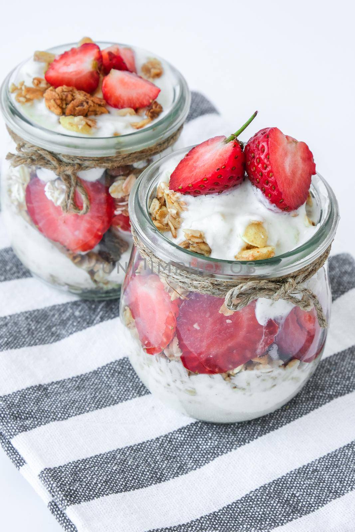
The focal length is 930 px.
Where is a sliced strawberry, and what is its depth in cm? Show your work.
Pixel: (220, 334)
Opposite edges: (176, 330), (273, 341)
Span in the image = sqrt((273 - 176)**2 + (341 - 330)**2) = 98 px
True span ~ 3.7 cm
Distance from the camera = focal length * true span / span in the image = 930 * 3.7 / 98 = 35.1 cm
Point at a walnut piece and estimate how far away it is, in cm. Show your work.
Pixel: (73, 102)
Opposite edges: (44, 97), (106, 109)
Span in the image = sqrt((106 - 44)**2 + (109 - 97)**2) = 63 px
True span ~ 2.7 cm
Distance from the camera = focal length * true span / span in the image = 930 * 2.7 / 63 = 39.9 cm
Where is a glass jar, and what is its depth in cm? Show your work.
Pixel: (229, 341)
Opposite edges: (131, 260), (307, 379)
Span in the image = sqrt((307 - 131)**2 + (379 - 260)**2) = 212 px
True span ~ 8.2 cm
Distance from the camera = focal length * true span / span in the image = 930 * 8.2 / 212 = 36.0 cm
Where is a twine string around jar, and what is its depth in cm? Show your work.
Pixel: (245, 286)
Opposite edges: (141, 256), (318, 299)
Span in the image = sqrt((318 - 141)**2 + (299 - 256)**2) = 182 px
True span ~ 6.7 cm
Distance from the camera = focal length * true span / span in the image = 930 * 6.7 / 182 = 34.2 cm
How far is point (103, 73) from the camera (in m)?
0.422
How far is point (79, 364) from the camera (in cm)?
41.9
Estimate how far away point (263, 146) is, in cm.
34.0
